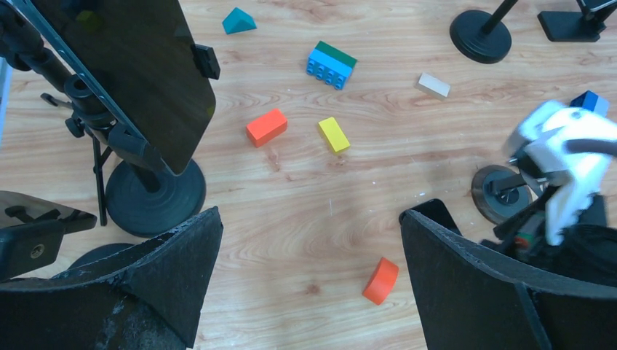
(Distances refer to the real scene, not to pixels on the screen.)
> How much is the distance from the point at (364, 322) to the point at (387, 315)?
30 millimetres
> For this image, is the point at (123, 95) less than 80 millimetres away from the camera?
nope
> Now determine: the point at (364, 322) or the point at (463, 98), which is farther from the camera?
the point at (463, 98)
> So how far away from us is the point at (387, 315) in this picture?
374 millimetres
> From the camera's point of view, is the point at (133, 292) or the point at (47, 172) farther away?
the point at (47, 172)
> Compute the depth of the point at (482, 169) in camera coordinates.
464 millimetres
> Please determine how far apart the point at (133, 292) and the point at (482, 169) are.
488 millimetres
